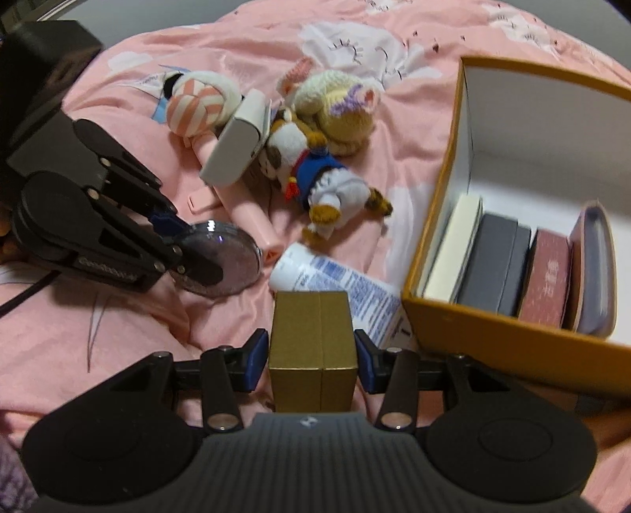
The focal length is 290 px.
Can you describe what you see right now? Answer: My gripper is around a small gold box on a pink patterned cloth, with small toys, a white bottle, another robot arm and an open box holding several slim cases nearby.
Given 50 mm, is the yellow container at pixel [489, 339] nearer the camera than that? Answer yes or no. Answer: no
camera distance: the spot at [114, 186] less than the spot at [531, 218]? Answer yes or no. Answer: yes
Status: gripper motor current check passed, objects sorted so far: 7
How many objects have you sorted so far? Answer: 7 objects
Could you work out the distance between the yellow container at pixel [489, 339] and the gold box at pixel [313, 347]? (in millimeters) Answer in a sentence. Answer: It comes to 84 mm.
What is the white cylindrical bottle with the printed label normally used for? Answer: It is normally used to store something such as pills or supplements.
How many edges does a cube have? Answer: A cube has 12 edges.
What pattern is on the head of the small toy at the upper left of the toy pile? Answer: Pink and white stripes
Is the spot at [499, 168] more in the foreground than the gold box at pixel [313, 347]? Answer yes or no. Answer: no
